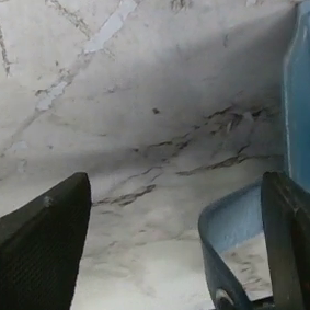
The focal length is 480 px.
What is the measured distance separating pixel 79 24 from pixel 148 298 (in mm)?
128

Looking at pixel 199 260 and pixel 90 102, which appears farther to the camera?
pixel 199 260

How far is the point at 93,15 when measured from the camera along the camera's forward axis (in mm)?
172

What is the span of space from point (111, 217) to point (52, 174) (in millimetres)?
32

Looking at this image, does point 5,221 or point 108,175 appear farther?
point 108,175

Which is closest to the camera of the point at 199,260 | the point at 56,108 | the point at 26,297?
the point at 26,297

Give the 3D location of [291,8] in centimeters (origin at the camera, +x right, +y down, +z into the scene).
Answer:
(5.7, -6.1, 19.0)

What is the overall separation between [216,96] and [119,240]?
0.243ft

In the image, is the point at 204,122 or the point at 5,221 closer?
the point at 5,221

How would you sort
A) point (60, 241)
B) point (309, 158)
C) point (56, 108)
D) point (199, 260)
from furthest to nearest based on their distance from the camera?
point (199, 260), point (309, 158), point (56, 108), point (60, 241)

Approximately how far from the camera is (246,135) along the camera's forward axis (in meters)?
0.207

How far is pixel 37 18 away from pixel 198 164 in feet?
0.290

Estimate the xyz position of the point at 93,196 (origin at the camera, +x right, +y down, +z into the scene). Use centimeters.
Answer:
(-2.4, 1.7, 19.8)

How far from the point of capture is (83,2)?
16.9 centimetres

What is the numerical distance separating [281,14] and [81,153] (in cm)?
9.9

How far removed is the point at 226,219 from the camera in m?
0.212

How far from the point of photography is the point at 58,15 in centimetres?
16.9

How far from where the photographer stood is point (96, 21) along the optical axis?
0.566 ft

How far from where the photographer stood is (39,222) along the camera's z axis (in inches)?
4.06

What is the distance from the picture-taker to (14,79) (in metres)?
0.173

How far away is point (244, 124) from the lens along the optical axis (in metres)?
0.205

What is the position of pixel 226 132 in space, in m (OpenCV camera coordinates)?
(0.031, -0.010, 0.204)

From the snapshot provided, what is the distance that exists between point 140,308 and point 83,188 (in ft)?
0.350
